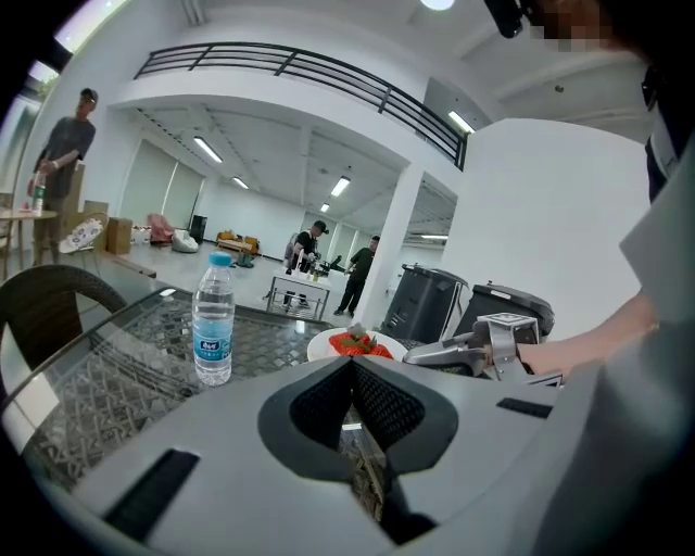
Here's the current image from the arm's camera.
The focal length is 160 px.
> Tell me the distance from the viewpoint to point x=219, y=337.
0.18 metres
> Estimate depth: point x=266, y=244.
5.05 metres
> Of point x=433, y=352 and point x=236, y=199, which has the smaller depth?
point x=433, y=352
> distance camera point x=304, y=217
5.15 metres
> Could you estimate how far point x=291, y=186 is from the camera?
4.41 metres
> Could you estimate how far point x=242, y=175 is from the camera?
4.02 metres
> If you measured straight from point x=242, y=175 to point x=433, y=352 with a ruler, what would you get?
6.02 metres
